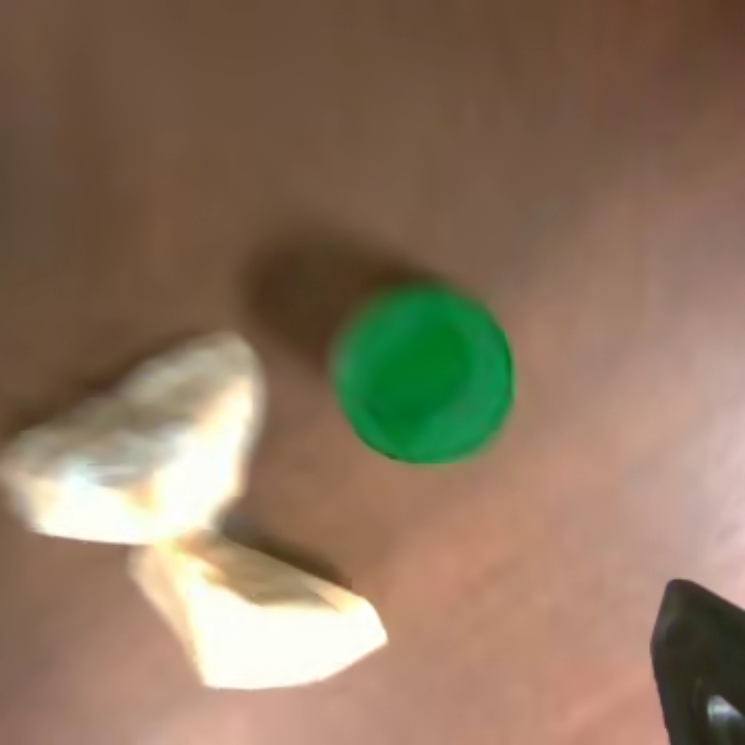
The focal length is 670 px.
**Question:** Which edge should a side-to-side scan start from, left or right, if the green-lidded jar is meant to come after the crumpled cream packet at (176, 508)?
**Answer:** Left.

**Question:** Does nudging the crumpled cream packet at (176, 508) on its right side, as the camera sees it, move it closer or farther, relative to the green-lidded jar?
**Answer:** Farther.

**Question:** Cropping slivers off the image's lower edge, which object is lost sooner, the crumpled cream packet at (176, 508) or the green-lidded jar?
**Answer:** The crumpled cream packet.

